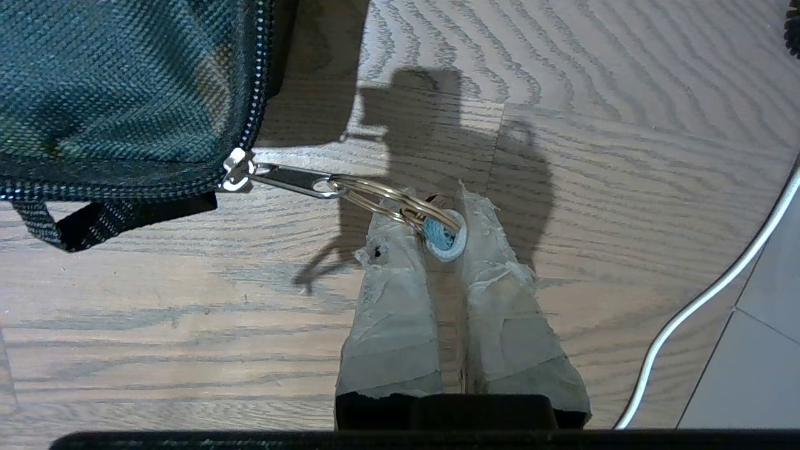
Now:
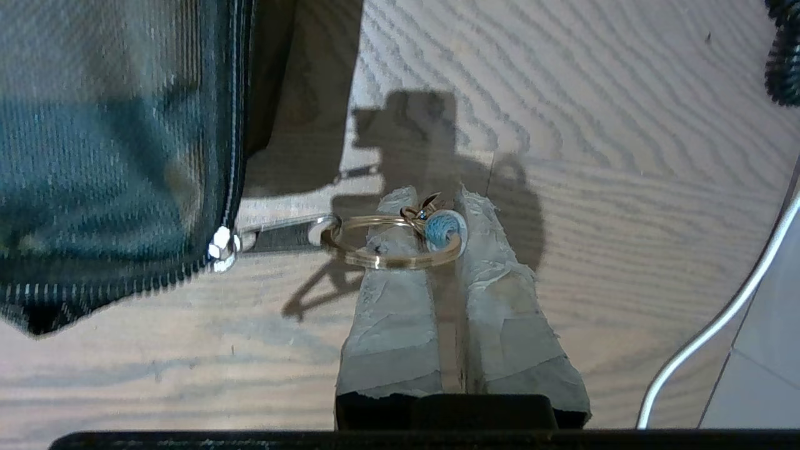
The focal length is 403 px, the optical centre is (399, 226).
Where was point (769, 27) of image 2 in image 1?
out of view
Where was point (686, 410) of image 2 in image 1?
[686, 367]
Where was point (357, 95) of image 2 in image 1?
[369, 41]
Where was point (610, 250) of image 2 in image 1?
[618, 205]
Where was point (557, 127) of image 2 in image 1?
[568, 78]
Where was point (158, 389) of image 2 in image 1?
[175, 334]
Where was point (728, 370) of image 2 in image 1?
[730, 329]
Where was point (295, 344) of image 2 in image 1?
[306, 293]
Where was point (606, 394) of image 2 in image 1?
[609, 350]
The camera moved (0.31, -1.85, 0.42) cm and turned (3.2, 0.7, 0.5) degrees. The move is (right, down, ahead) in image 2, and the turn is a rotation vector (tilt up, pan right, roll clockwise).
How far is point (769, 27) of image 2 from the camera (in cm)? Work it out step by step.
Same point in image 1: out of view, so can't triangulate
Depth ≈ 28.2 cm
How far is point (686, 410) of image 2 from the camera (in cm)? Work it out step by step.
Same point in image 1: (686, 367)
Lens distortion: small
Without the rotation = (686, 367) rotated by (-3.2, -0.7, -0.5) degrees = (686, 389)
Parallax in y = 389 - 410 = -21 px
Pixels from centre = 389 - 226 = 163 px
Depth = (focal length · move down - pixels from centre · move ahead) / parallax = (403 · (-1.85) - 163 · 0.42) / (-21) = (-745.55 - 68.46) / (-21) = -814.01 / (-21) = 38.8 cm
